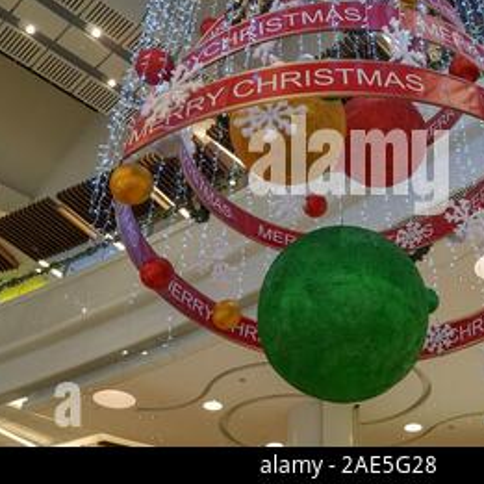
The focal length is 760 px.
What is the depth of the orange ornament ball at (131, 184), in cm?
260.0
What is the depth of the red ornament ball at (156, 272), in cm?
293.4
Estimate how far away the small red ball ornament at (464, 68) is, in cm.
296.7
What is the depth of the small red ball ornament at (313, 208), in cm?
350.0
